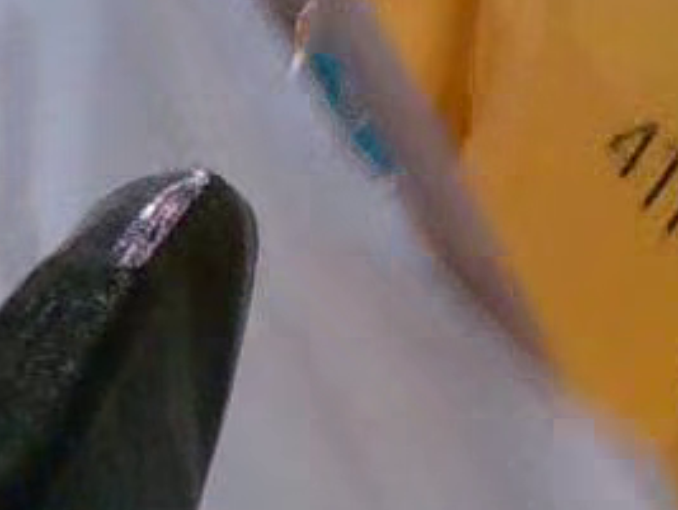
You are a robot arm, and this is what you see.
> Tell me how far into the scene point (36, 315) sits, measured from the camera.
7.5 cm.
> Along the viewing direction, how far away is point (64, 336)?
About 7.2 cm from the camera.
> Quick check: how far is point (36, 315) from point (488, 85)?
It's about 22.1 cm.
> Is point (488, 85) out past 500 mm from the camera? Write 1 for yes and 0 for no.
0
